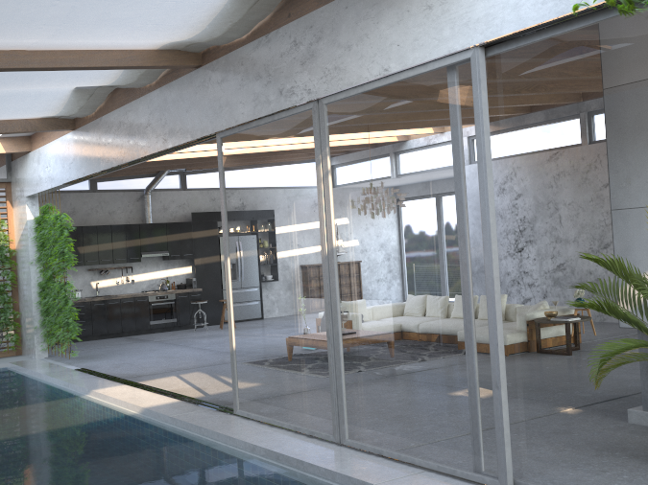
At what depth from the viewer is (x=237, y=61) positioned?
25.6 feet

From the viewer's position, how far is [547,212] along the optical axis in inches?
193

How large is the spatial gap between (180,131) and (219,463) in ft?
12.3

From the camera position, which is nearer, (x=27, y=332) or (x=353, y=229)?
(x=353, y=229)

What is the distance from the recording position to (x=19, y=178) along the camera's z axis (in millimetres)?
14686

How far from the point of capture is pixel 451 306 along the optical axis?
5525 millimetres

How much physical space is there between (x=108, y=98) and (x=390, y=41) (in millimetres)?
5890

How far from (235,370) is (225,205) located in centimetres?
159

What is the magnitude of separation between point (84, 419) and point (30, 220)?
6492 millimetres

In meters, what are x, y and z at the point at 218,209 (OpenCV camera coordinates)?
(-2.38, -0.75, 19.24)

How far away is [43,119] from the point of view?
11.8 metres

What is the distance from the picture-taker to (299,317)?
7.15 m

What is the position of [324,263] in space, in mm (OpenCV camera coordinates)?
(0, 164, 6768)

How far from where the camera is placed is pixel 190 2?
22.2 ft

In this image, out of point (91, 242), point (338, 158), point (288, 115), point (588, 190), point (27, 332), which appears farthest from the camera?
point (91, 242)

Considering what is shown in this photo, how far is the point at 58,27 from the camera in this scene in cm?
669

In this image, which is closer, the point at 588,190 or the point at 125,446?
the point at 588,190

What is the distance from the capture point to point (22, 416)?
929 cm

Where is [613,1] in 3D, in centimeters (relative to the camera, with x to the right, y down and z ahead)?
(147, -122, 429)

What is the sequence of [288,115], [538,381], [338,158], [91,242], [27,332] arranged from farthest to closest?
1. [91,242]
2. [27,332]
3. [288,115]
4. [338,158]
5. [538,381]

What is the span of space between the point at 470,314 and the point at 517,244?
566mm

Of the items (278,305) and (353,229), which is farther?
(278,305)

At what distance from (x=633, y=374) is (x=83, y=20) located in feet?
15.7
